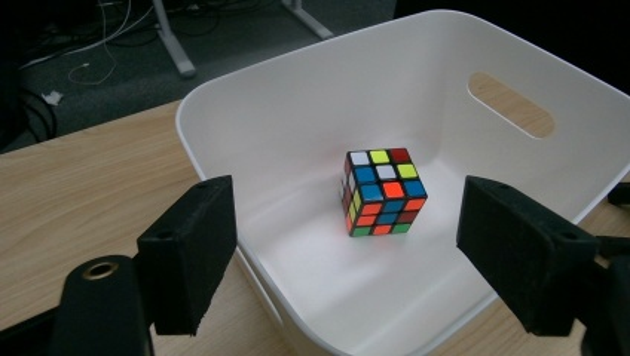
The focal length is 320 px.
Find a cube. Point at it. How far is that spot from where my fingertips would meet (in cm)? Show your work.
Where the fingertips would meet: at (342, 199), depth: about 11.4 cm
Cube: at (384, 193), depth: about 25.8 cm
Forward = object depth - fingertip depth = 25.8 - 11.4 = 14.4 cm
Right of the fingertips: about 4.5 cm
Down from the fingertips: about 0.5 cm
Total distance = sqrt(forward^2 + right^2 + down^2) = sqrt(14.4^2 + 4.5^2 + 0.5^2) = 15.1 cm
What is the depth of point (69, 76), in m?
1.41
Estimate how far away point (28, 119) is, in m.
1.23
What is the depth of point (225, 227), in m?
0.09
